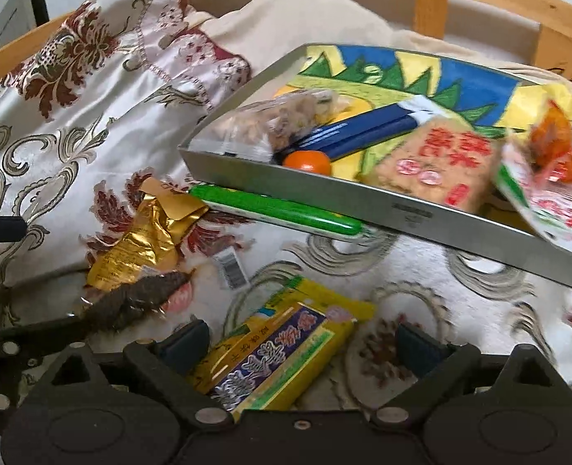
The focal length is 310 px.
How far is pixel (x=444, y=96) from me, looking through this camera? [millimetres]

279

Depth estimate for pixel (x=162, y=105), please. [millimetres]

265

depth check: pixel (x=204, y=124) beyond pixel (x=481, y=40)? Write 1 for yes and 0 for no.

0

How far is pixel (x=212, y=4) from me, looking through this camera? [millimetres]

452

